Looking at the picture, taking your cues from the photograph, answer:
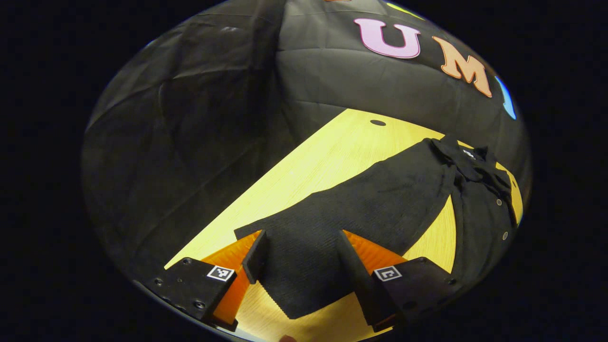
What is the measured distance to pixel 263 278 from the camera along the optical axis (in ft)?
0.305

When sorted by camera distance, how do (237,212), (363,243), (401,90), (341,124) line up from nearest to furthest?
(363,243), (237,212), (341,124), (401,90)

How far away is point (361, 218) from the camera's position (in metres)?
0.144

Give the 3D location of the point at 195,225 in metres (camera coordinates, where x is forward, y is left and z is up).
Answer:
(0.379, 0.363, -0.201)

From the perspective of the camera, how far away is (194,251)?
4.21 inches

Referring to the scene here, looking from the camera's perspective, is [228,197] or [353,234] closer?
[353,234]

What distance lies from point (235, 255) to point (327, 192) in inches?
4.99

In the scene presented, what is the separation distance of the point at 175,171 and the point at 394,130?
62.8 cm

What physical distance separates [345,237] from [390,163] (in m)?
0.170

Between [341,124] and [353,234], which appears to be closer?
[353,234]

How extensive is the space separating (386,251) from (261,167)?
61.9 cm

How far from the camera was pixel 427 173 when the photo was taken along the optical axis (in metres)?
0.196

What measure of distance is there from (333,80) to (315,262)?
74.5cm

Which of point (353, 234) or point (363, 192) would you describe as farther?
point (363, 192)

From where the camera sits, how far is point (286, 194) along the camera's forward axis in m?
0.181

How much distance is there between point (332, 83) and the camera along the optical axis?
0.582 metres

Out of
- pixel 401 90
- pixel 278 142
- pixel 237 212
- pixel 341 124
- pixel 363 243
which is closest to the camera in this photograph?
pixel 363 243

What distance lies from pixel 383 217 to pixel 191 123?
490 millimetres

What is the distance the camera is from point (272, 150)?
0.724 metres

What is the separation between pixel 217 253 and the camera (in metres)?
0.081

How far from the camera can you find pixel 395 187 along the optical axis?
17.6 cm

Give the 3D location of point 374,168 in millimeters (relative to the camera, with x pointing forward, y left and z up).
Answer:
(209, -105, 6)

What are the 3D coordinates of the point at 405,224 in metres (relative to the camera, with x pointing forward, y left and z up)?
(0.130, -0.112, -0.066)
